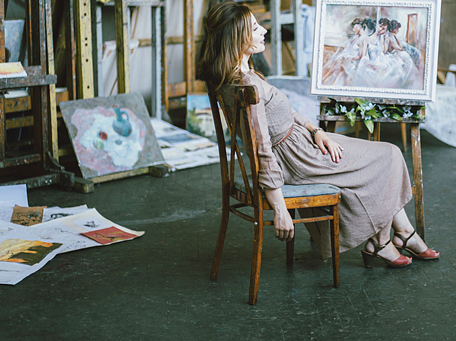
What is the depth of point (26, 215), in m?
3.648
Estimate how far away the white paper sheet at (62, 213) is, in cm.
380.4
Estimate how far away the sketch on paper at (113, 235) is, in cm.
347.9
